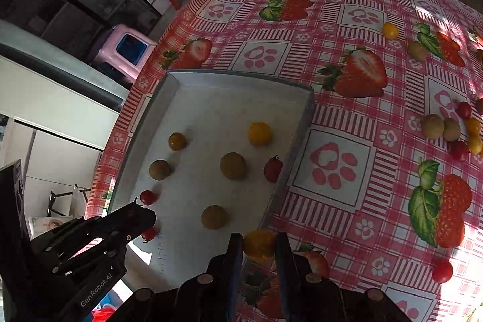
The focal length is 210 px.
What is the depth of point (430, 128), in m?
0.140
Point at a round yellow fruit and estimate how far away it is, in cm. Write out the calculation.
Location: (259, 133)
Edges: (247, 134), (272, 134)
Size in the image = 272 - 247 = 25 px
True size: about 2.4 cm
Distance = focal length * true size / size in the image = 210 * 2.4 / 25 = 20.2 cm
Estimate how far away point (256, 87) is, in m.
0.209
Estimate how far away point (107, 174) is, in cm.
24.7
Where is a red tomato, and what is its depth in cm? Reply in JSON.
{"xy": [148, 197], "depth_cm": 23.2}
